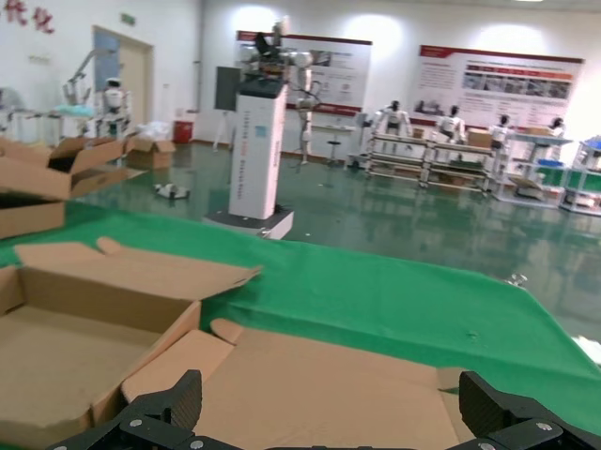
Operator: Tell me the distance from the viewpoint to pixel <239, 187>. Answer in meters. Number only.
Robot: 2.623
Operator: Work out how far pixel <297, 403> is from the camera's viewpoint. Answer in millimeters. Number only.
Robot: 340
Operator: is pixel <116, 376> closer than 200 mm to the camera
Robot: no
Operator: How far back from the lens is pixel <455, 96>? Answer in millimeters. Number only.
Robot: 6400
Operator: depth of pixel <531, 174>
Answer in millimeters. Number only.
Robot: 5948
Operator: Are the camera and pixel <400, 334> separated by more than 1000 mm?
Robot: no
